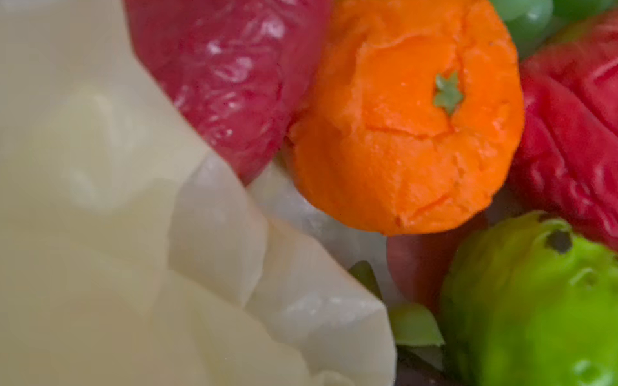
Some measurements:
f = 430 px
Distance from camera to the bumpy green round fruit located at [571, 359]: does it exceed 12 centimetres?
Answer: No.
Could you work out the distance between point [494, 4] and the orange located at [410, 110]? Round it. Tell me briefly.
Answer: roughly 4 centimetres
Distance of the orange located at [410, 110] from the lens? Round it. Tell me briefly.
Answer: Approximately 9 centimetres.
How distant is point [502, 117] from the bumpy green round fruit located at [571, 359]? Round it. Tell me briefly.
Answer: I get 5 centimetres.
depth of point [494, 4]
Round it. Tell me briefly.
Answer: Somewhere near 11 centimetres.
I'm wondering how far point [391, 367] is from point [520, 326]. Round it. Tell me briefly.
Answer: Just about 4 centimetres.
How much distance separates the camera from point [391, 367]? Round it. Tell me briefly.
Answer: Roughly 9 centimetres from the viewpoint.
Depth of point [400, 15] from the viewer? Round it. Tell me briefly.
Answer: Point [400, 15] sits about 9 centimetres away.
